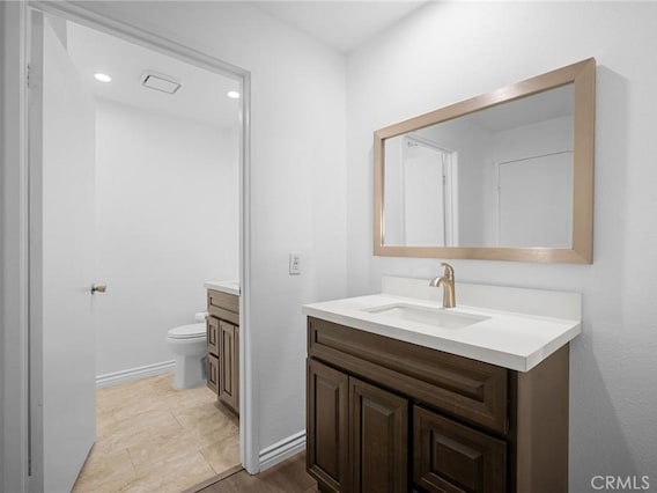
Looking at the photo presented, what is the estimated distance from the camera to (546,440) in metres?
0.99

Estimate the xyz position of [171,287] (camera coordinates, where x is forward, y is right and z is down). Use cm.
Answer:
(315, -146, 38)

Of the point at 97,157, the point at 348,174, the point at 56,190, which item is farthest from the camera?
the point at 97,157

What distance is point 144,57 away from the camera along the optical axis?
2.18 m

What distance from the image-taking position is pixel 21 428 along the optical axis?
3.79 feet

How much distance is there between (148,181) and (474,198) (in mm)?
2797

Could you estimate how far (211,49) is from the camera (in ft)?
5.11

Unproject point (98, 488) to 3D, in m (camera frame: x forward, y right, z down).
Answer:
(1.59, -1.07, 1.13)

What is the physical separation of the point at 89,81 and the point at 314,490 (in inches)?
120

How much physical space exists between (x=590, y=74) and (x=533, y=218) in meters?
0.53

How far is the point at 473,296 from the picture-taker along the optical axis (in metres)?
1.46

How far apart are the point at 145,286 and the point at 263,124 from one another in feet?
6.81

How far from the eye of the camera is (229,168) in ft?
11.6

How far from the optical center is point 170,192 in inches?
125

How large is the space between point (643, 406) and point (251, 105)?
1989 millimetres

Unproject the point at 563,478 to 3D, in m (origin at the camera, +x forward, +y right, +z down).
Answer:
(1.11, 0.82, 0.81)

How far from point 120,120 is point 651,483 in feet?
12.6

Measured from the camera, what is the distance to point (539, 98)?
1.27m

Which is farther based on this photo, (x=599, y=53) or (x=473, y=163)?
(x=473, y=163)

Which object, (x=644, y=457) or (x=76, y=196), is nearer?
(x=644, y=457)

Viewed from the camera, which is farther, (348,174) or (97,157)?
(97,157)

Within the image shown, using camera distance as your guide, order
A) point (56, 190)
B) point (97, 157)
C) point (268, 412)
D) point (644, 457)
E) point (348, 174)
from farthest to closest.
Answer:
point (97, 157) > point (348, 174) > point (268, 412) > point (56, 190) > point (644, 457)

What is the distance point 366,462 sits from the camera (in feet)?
3.97
